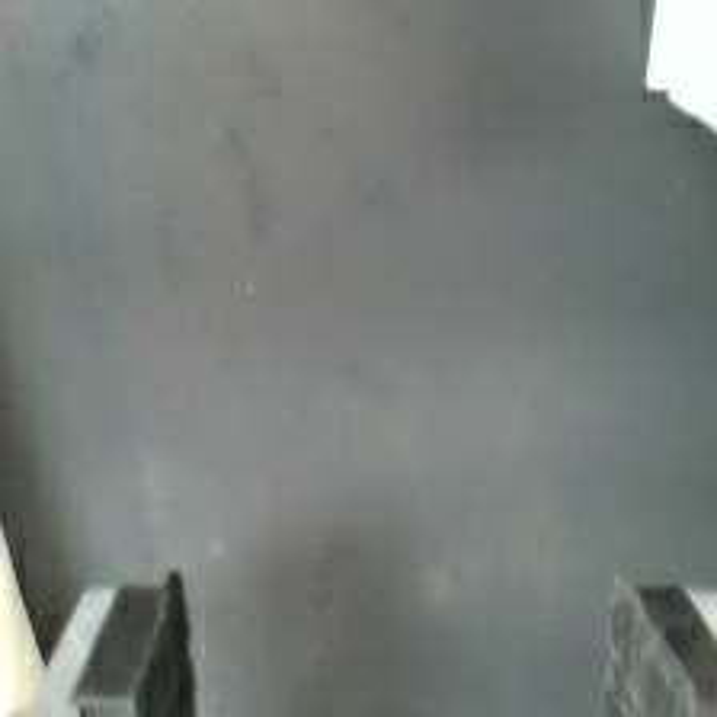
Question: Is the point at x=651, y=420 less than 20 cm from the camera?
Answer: yes

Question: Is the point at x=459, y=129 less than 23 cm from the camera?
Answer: yes

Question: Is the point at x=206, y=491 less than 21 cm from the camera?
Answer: yes

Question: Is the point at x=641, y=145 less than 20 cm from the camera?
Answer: yes

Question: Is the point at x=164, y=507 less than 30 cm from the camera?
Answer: yes

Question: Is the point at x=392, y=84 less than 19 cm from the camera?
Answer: yes

